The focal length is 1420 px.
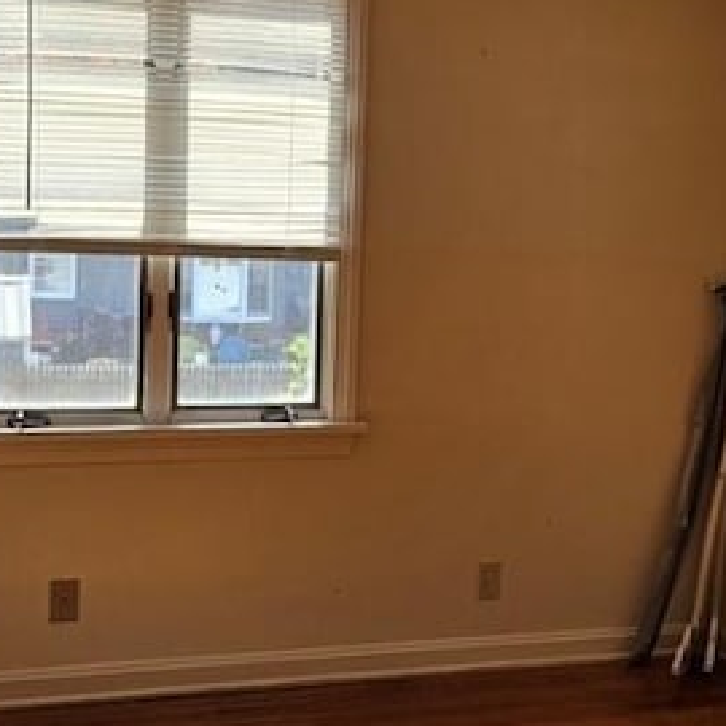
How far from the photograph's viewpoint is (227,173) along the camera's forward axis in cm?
395

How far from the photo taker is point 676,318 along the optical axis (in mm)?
4351

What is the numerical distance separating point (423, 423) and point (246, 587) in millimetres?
692

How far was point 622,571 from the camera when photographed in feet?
14.5

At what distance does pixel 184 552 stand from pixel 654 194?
1.75m

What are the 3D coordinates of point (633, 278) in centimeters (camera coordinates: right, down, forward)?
(83, -26, 430)

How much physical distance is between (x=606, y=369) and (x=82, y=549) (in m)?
1.62

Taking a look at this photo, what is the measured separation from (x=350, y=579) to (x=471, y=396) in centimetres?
64

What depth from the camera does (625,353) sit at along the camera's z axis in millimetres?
4317

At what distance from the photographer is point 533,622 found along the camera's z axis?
437cm

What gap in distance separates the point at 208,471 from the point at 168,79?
1.09m

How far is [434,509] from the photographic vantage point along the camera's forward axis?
4228 mm

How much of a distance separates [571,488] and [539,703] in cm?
66

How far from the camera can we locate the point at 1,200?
382 cm

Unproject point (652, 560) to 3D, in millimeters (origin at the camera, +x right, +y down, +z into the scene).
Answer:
(909, 621, 4432)

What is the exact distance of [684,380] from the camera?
14.4 ft

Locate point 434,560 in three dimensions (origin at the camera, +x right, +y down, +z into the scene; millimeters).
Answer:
(216, 588, 4260)

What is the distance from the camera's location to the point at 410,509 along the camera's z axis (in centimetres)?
421
